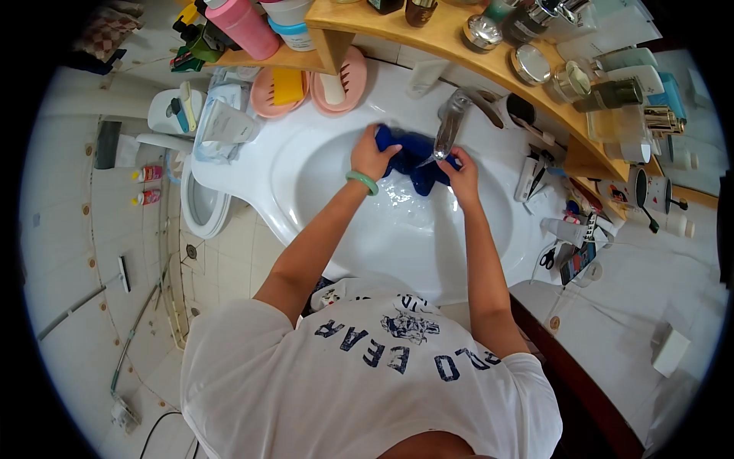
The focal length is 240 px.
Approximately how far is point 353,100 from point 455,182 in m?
0.260

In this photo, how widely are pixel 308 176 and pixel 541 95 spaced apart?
0.471 metres

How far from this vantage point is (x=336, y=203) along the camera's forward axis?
383 millimetres

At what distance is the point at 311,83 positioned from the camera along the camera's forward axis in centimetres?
40.8

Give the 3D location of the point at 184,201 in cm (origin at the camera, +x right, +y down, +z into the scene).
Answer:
(-101.8, -14.7, 91.3)

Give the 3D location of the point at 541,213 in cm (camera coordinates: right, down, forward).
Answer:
(44.4, -4.4, 52.3)

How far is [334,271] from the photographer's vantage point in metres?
0.560

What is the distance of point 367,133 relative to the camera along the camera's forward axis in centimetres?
42.4

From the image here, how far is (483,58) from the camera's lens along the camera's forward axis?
0.156 metres

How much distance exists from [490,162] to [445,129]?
0.611 feet

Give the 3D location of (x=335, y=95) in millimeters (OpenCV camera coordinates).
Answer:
(-86, -274, 419)

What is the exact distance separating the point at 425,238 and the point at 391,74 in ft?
1.449

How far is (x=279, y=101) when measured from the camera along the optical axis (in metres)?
0.406

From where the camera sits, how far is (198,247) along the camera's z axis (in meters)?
1.435

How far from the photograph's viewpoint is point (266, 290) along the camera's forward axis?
30.3 centimetres

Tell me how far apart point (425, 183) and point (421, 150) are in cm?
12.1

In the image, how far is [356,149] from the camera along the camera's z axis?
42.6 cm
